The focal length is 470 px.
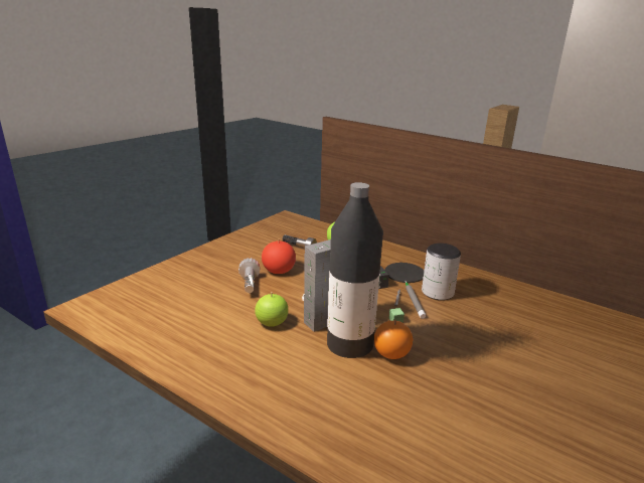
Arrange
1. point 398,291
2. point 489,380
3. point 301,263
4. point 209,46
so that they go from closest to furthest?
point 489,380 → point 398,291 → point 301,263 → point 209,46

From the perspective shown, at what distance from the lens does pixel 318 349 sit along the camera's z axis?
868 millimetres

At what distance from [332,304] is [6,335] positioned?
1959 millimetres

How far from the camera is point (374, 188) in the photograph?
1.527m

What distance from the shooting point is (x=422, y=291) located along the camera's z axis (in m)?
1.066

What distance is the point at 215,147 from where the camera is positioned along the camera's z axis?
2.781 metres

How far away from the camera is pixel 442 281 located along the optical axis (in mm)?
1007

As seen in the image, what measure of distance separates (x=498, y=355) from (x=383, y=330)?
229mm

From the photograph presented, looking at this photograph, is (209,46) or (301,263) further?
(209,46)

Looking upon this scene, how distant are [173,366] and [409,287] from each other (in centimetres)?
51.8

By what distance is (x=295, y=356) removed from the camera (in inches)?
33.44

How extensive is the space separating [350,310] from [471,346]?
26.2 cm

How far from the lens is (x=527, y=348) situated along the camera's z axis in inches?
34.54

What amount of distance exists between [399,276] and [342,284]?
1.197ft

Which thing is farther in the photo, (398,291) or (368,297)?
(398,291)

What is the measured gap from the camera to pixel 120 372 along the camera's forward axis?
1.954m

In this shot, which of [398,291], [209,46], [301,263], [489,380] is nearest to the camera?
[489,380]

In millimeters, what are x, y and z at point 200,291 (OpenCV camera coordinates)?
(-262, 109, 1049)

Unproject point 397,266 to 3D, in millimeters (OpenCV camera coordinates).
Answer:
(191, 62, 1168)

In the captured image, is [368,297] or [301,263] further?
[301,263]

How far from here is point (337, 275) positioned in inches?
31.12

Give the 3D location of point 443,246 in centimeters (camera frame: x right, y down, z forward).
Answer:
(27.1, 1.1, 103.2)

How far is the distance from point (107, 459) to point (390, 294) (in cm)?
115.4
